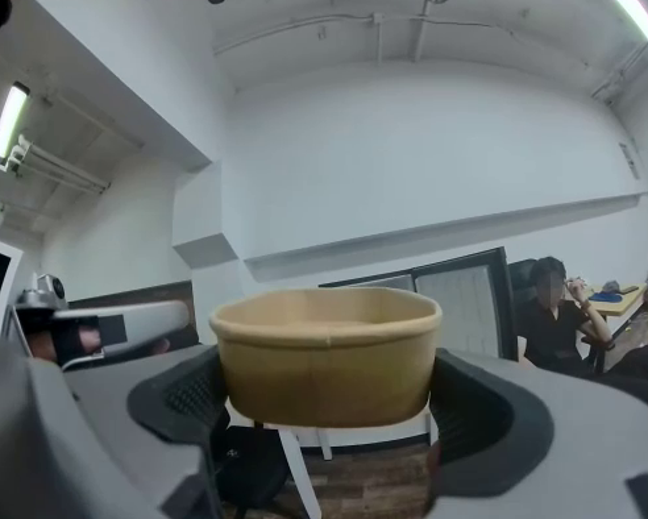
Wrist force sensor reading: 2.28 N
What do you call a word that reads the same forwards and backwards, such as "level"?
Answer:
A word that reads the same in both directions is called a palindrome.
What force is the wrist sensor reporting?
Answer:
The wrist sensor is reporting a force of 2.28 N.
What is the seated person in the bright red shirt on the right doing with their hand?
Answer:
The seated person's shirt is black, not bright red, and they have a hand raised near their face.
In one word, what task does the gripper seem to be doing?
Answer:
Carrying
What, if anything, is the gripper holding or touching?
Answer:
The gripper appears to be holding a tan, open-topped tub between its two black fingers.
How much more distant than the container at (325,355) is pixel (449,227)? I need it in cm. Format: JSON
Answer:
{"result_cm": 118.5}
